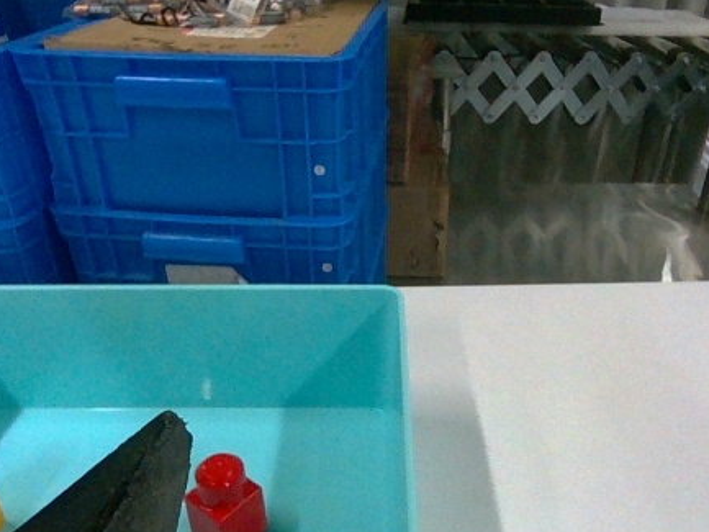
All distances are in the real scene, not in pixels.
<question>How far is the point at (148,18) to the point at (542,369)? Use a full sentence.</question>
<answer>The straight-line distance between the point at (148,18) and the point at (542,369) is 59.5 cm.</answer>
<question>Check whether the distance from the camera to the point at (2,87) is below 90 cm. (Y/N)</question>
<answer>Y</answer>
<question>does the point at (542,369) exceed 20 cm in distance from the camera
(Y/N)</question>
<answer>Y</answer>
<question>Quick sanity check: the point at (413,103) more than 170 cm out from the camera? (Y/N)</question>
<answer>N</answer>
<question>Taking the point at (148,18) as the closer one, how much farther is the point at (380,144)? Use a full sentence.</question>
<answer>The extra depth of the point at (380,144) over the point at (148,18) is 13.3 cm.</answer>
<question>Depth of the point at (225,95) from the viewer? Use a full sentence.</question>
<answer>Looking through the camera, the point at (225,95) is about 59.5 cm away.</answer>
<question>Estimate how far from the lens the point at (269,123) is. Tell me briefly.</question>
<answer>The point at (269,123) sits 61.8 cm from the camera.</answer>
